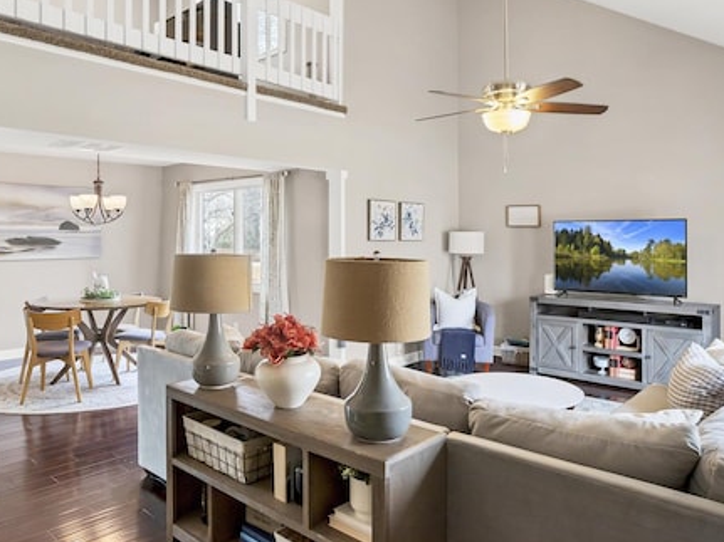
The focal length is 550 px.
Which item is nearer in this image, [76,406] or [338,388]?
[338,388]

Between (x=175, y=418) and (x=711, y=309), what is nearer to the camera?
(x=175, y=418)

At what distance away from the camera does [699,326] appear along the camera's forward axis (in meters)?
5.28

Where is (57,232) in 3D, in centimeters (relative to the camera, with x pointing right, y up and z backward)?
(-406, 52, -712)

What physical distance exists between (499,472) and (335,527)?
61 centimetres

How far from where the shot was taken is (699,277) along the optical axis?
221 inches

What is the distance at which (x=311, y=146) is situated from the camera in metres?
5.15

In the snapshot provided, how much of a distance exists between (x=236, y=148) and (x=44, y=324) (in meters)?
2.33

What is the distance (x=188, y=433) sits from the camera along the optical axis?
101 inches

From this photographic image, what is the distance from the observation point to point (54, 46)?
3.42m

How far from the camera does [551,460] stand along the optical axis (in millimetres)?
1845

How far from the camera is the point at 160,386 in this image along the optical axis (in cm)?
330

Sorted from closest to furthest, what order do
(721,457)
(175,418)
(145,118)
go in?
(721,457) < (175,418) < (145,118)

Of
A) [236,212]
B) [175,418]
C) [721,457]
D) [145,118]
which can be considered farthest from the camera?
[236,212]

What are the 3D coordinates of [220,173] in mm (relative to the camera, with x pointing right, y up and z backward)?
(-1881, 1297, -7176)

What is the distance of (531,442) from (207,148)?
336 cm

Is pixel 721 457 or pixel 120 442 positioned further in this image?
pixel 120 442

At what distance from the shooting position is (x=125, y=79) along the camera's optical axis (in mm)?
3793

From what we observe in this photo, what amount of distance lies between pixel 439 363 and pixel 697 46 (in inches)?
157

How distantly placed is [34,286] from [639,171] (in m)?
7.30

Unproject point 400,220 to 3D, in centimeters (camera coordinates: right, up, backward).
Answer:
(42, 57, -620)

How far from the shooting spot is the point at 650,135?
18.9ft

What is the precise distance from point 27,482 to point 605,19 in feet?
21.8
